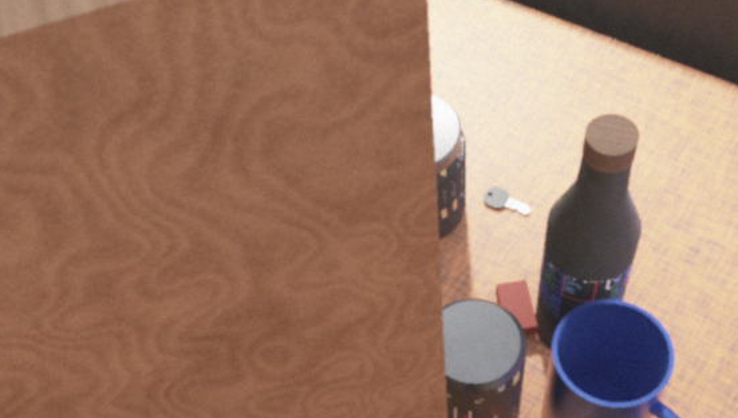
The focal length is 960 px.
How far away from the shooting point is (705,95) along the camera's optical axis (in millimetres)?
852

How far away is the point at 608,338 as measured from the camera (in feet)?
2.170

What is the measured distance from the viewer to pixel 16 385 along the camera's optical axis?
318mm

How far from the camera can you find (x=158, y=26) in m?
0.218

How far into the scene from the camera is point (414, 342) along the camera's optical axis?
384 millimetres

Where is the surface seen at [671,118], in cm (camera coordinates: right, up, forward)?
(26.2, 7.8, 84.1)

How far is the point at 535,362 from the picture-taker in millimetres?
723

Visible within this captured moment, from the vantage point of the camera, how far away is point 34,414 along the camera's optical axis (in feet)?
1.105

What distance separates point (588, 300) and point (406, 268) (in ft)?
1.121

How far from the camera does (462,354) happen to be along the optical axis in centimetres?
59.9

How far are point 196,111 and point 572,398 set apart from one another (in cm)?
42.0

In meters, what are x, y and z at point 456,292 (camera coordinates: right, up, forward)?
(0.069, -0.066, 0.763)

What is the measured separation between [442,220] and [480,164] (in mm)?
91
